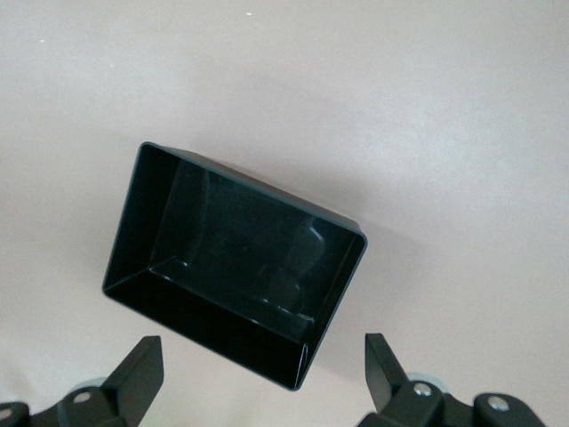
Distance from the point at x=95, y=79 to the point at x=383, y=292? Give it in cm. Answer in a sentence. The straight-line distance between the point at x=383, y=292 and the point at x=95, y=79 is 57.2 centimeters.
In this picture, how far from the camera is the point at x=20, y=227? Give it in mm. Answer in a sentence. The distance between the lens and the point at x=20, y=227 is 651 millimeters.
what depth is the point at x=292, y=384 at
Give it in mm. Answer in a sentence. The distance from the camera to the point at x=292, y=384 is 449 millimeters.
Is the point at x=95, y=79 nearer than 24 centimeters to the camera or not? No
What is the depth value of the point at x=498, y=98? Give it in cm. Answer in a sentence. The range from the camera to the point at x=498, y=98 is 43.8 centimeters.
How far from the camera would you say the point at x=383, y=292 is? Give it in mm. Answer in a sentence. The depth of the point at x=383, y=292 is 516 millimeters.
